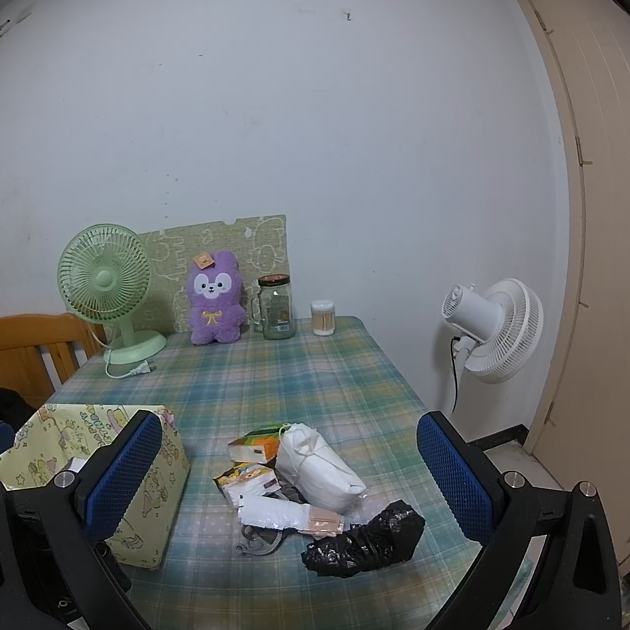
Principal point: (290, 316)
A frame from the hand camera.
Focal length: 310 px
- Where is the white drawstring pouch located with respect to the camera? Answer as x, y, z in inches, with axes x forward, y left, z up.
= (9.8, -0.6, -4.6)
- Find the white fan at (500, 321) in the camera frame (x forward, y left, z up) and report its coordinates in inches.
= (25.1, -20.8, 0.5)
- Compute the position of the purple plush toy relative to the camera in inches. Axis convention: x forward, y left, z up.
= (27.3, 6.7, 3.5)
